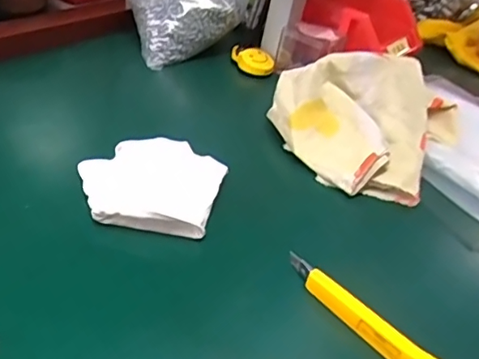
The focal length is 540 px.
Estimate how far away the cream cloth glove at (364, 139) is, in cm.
50.8
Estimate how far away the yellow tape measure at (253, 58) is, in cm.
64.8
